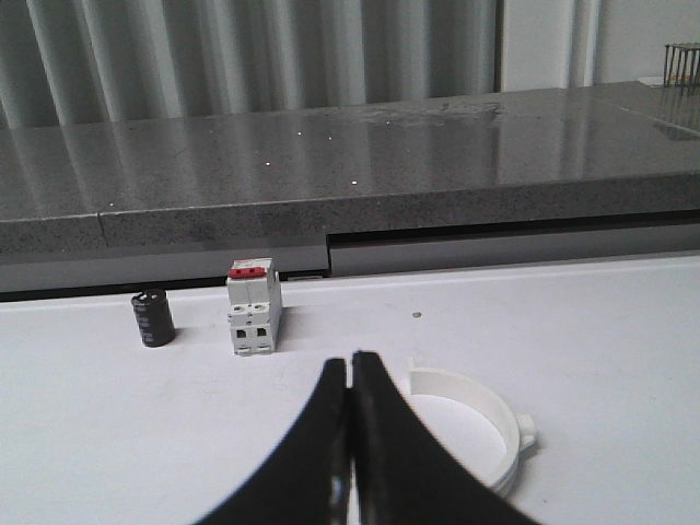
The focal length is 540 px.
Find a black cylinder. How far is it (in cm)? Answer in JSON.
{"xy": [151, 308], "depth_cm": 48.2}
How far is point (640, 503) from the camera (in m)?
0.308
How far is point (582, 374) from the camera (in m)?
0.417
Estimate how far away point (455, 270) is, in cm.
59.2
